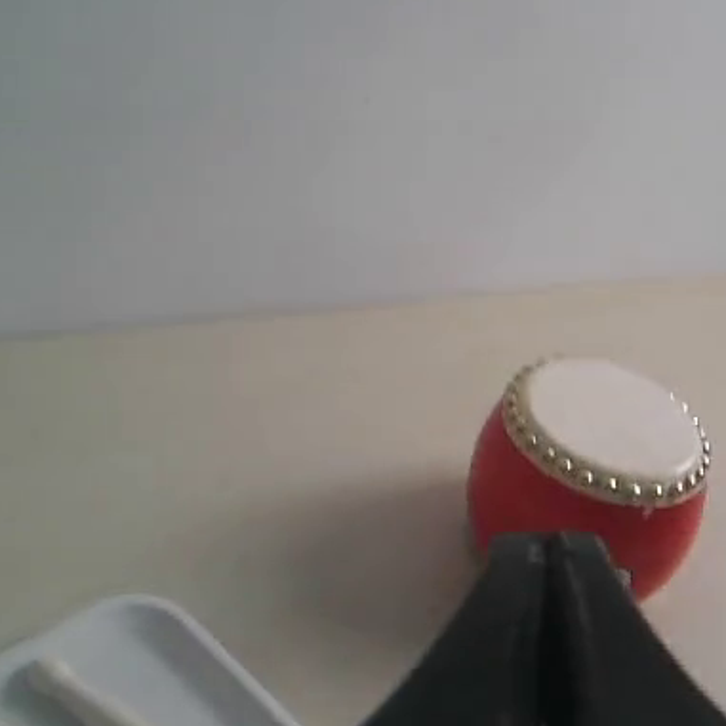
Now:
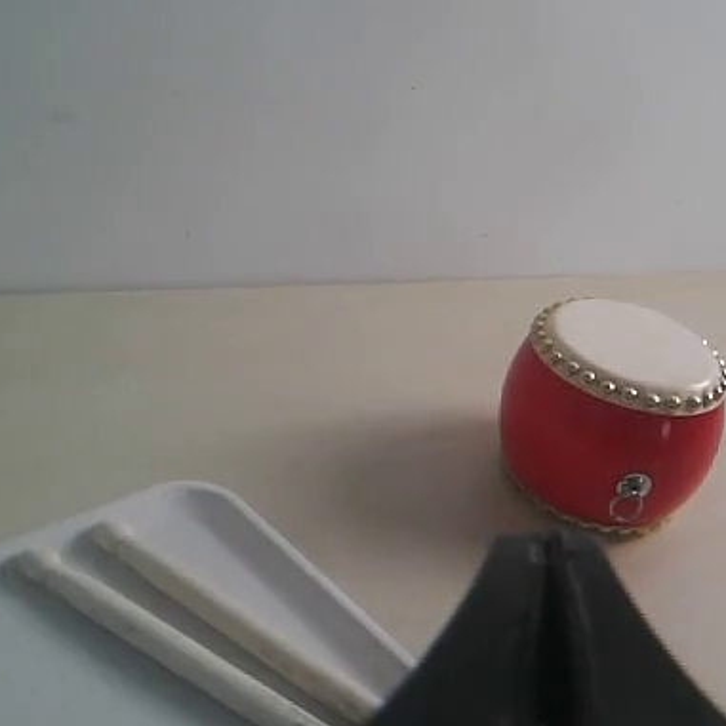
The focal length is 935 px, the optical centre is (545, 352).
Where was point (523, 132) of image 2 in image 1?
[483, 160]
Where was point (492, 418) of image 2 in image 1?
[460, 482]
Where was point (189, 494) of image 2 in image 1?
[131, 610]
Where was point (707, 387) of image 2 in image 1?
[689, 470]
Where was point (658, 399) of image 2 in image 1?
[639, 490]
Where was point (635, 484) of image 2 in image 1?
hidden
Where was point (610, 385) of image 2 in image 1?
[588, 476]
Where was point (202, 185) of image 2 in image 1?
[135, 240]
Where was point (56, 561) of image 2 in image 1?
out of view
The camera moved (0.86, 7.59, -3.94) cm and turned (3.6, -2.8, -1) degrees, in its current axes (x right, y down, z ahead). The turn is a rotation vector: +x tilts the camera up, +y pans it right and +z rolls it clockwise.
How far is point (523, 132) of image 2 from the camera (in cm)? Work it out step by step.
In image 1: (483, 160)
Lens distortion: small
Corrected for the turn = (483, 160) rotated by (-3.6, 2.8, 1) degrees = (532, 220)
Parallax in y = 220 − 132 = 88 px
Pixels from centre = 220 − 352 = -132 px
Depth = (focal length × move down − pixels from centre × move ahead) / parallax = (935 × 7.59 − (-132) × (-3.94)) / 88 = (7096.65 − 520.08) / 88 = 6576.57 / 88 = 74.7 cm
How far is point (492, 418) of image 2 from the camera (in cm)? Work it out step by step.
In image 1: (460, 482)
Lens distortion: small
Corrected for the turn = (460, 482) rotated by (-3.6, 2.8, 1) degrees = (502, 541)
Parallax in y = 541 − 418 = 123 px
Pixels from centre = 541 − 352 = 189 px
Depth = (focal length × move down − pixels from centre × move ahead) / parallax = (935 × 7.59 − 189 × (-3.94)) / 123 = (7096.65 − (-744.66)) / 123 = 7841.31 / 123 = 63.8 cm
